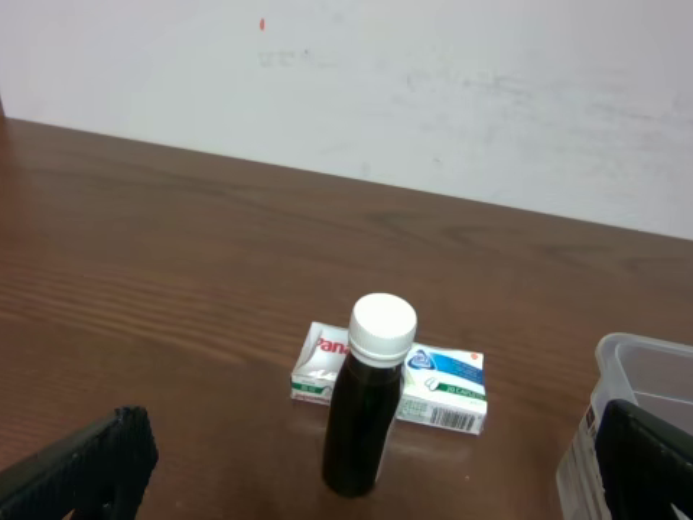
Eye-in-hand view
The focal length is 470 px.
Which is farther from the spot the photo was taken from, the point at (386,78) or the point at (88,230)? the point at (386,78)
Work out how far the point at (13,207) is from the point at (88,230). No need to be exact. about 89 mm
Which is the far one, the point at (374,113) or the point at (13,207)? the point at (374,113)
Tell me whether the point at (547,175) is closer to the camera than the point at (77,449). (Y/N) N
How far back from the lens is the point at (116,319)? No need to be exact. about 348 mm
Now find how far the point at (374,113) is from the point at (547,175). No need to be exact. about 230 mm
